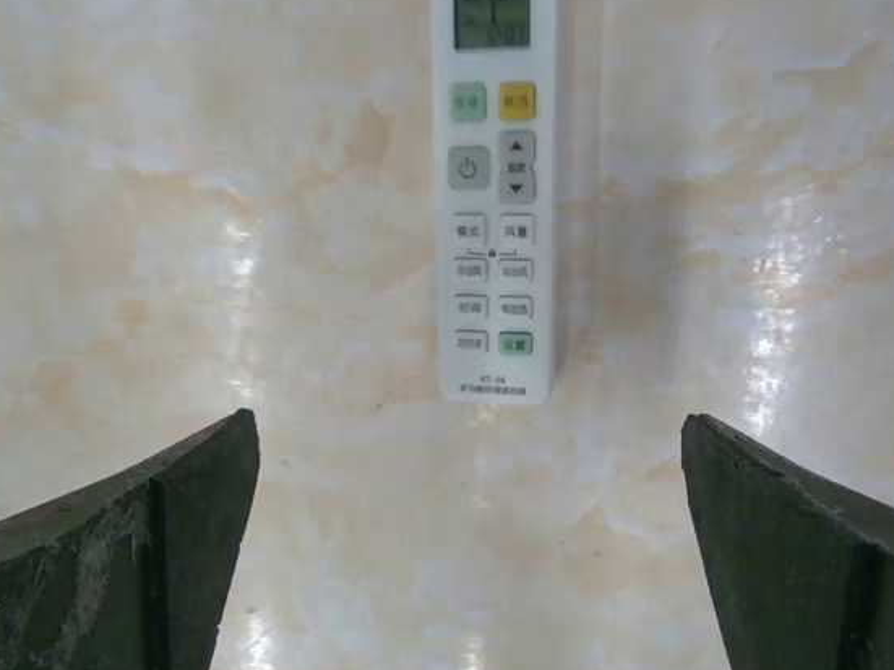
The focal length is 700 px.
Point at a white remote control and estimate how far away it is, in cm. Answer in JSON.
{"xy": [494, 180], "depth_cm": 20.6}
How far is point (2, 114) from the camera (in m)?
0.250
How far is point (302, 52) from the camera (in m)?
0.225
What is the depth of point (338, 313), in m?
0.243
